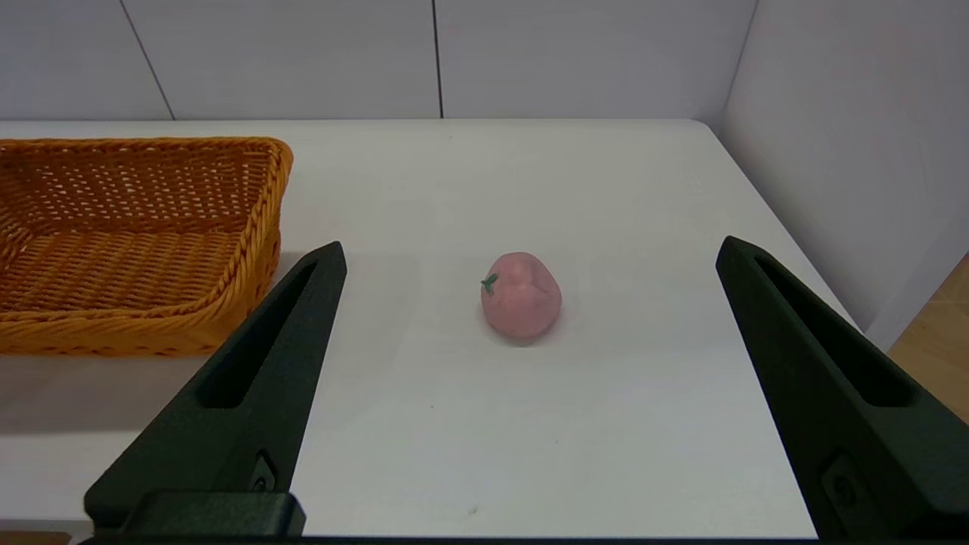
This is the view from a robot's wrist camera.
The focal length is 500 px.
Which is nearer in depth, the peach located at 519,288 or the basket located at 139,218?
the peach
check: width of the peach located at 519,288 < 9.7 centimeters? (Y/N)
Y
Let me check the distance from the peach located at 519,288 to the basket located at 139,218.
45.7 centimeters
